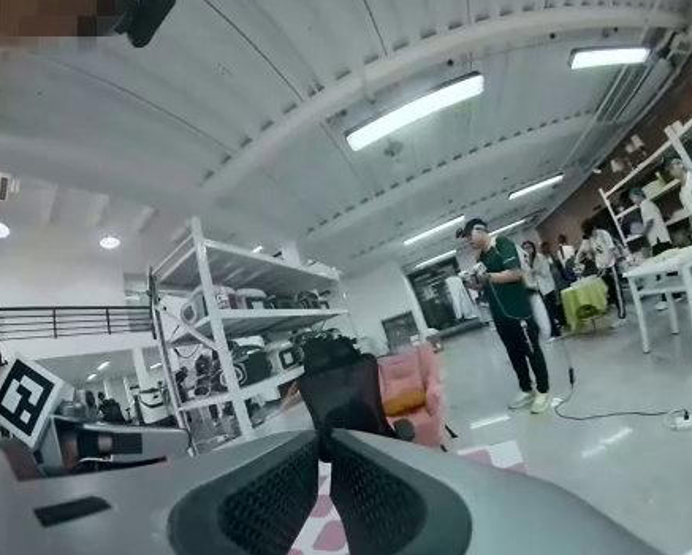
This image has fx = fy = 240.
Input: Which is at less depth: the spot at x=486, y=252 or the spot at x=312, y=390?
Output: The spot at x=312, y=390.
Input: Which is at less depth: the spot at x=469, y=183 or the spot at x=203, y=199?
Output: The spot at x=203, y=199.
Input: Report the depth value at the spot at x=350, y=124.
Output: 2.15 metres.
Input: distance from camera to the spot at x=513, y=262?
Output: 1.88 metres.
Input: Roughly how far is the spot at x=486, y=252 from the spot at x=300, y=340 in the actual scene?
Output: 1.85 metres.
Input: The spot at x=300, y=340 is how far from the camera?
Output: 1.97 metres.
